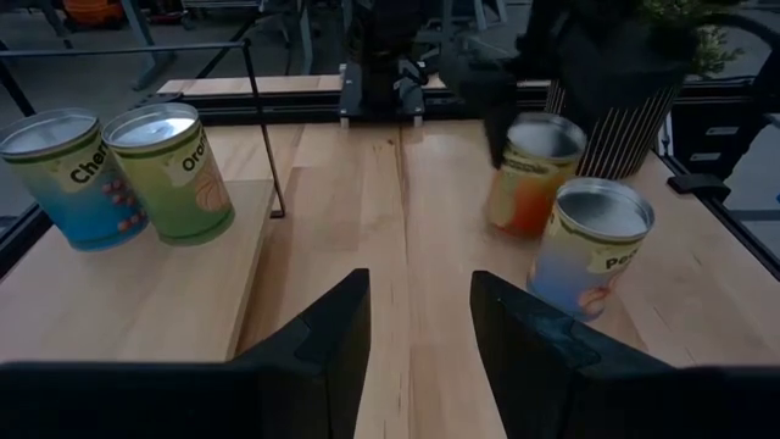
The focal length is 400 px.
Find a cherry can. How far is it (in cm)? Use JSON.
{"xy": [61, 177], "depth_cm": 28.3}
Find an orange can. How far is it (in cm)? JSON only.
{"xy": [171, 171], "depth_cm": 28.6}
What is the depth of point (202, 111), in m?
0.587
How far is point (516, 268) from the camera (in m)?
0.365
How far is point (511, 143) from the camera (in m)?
0.330
